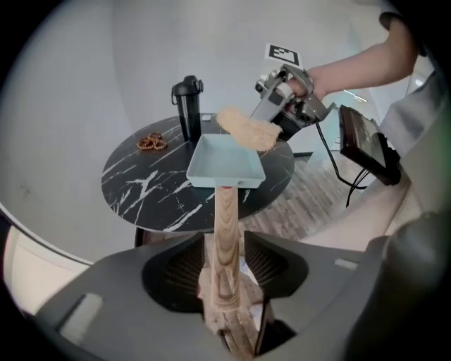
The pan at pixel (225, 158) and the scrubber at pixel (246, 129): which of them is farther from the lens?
The pan
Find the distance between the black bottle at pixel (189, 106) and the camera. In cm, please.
Approximately 29.3 cm
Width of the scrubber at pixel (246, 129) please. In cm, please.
Approximately 3.8 cm
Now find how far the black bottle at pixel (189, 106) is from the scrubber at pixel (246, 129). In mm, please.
Approximately 279 mm
